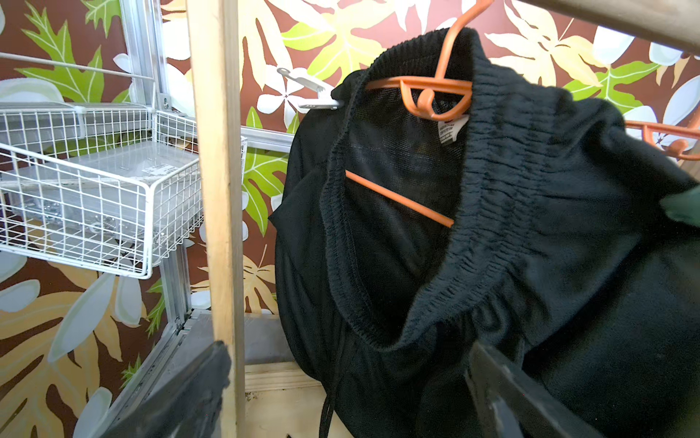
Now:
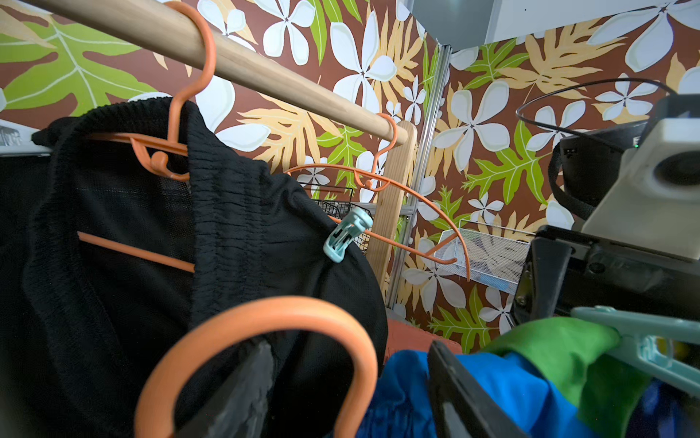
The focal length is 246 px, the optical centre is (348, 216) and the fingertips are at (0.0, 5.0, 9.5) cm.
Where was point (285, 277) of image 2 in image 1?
[561, 245]
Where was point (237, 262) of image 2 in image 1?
[502, 212]
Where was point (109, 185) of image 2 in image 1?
[370, 137]
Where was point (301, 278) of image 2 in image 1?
[590, 252]
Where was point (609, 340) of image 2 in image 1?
out of view
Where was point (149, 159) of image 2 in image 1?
[413, 101]
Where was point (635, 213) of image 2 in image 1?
out of view
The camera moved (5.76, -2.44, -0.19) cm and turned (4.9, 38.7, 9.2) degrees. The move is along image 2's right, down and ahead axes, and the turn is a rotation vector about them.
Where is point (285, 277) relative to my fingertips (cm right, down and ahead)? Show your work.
In image 1: (561, 245)
Lens distortion: small
Without the rotation = (561, 245) rotated by (-4.9, -38.7, -9.2) degrees = (361, 243)
Shift in x = 361 - 285 = 76 px
Pixels from centre = 361 - 348 = 13 px
Depth = (focal length · move right - pixels from centre · move ahead) / shift = (246 · 5.76 - 13 · (-0.19)) / 76 = (1416.96 - (-2.47)) / 76 = 1419.43 / 76 = 18.7 cm
Right of the camera ≈ -4.8 cm
Down from the camera ≈ 4.3 cm
Offset = (right, down, depth) - fingertips = (-4.8, 4.3, 18.7) - (0.0, 5.0, 9.5) = (-4.8, -0.7, 9.2) cm
Would the fingertips close on that exact spot? no
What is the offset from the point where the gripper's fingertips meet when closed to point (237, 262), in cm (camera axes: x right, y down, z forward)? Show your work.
In image 1: (502, 212)
Lens distortion: small
Without the rotation = (502, 212) rotated by (-4.9, -38.7, -9.2) degrees = (319, 224)
Shift in x = 319 - 237 = 82 px
Pixels from centre = 319 - 348 = -29 px
Depth = (focal length · move right - pixels from centre · move ahead) / shift = (246 · 5.76 - (-29) · (-0.19)) / 82 = (1416.96 - 5.51) / 82 = 1411.45 / 82 = 17.2 cm
Right of the camera ≈ -7.8 cm
Down from the camera ≈ 3.0 cm
Offset = (right, down, depth) - fingertips = (-7.8, 3.0, 17.2) - (0.0, 5.0, 9.5) = (-7.8, -2.0, 7.7) cm
Would the fingertips close on that exact spot? no
